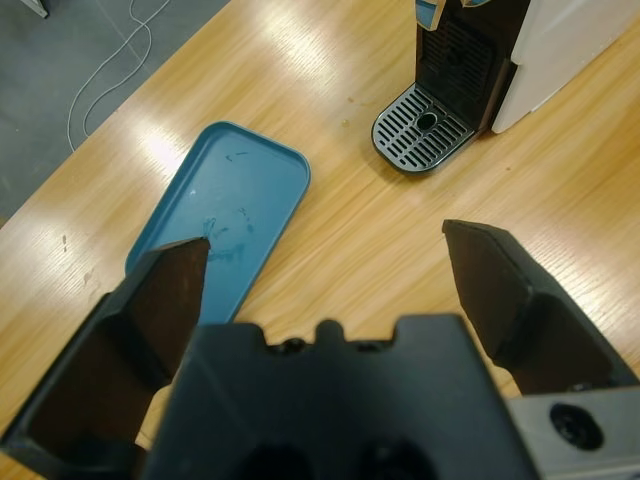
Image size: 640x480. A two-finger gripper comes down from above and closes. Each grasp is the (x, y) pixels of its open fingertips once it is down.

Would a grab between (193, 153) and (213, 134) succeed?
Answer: No

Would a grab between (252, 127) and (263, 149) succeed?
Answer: No

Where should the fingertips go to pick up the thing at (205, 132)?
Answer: [[187, 149], [199, 170]]

